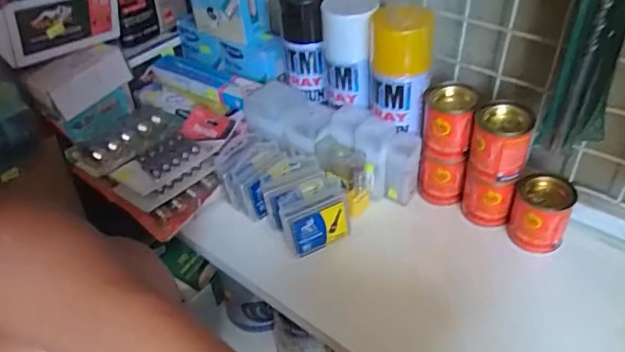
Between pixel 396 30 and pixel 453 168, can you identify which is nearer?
pixel 396 30

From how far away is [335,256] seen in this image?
55.3cm

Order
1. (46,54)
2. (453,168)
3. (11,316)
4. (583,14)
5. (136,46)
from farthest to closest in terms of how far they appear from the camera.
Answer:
1. (136,46)
2. (46,54)
3. (453,168)
4. (583,14)
5. (11,316)

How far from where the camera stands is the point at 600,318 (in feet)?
1.729

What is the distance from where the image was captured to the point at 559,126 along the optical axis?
473mm

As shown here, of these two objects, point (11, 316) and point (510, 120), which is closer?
point (11, 316)

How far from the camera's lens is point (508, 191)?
1.751ft

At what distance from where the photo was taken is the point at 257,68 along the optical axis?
2.312 feet

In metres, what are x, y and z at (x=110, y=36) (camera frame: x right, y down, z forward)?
(-0.274, -0.188, 0.697)

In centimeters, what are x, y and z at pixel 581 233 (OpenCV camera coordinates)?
(29.0, 6.2, 55.1)

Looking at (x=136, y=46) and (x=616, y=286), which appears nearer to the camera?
(x=616, y=286)

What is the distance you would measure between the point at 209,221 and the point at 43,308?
31.2cm

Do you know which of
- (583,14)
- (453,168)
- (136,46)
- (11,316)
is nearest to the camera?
(11,316)

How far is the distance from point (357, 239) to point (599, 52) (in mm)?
294

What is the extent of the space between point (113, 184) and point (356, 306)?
1.057 feet

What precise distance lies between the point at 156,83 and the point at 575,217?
590 millimetres

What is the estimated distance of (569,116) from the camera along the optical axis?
465 millimetres

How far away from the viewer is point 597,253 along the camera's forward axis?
544 mm

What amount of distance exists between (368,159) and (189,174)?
20.9 centimetres

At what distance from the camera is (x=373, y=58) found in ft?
1.833

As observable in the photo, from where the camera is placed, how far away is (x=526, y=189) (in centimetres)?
53.5

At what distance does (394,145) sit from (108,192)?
0.353 meters

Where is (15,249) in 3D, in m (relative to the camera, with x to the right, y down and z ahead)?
(-0.182, 0.045, 0.313)
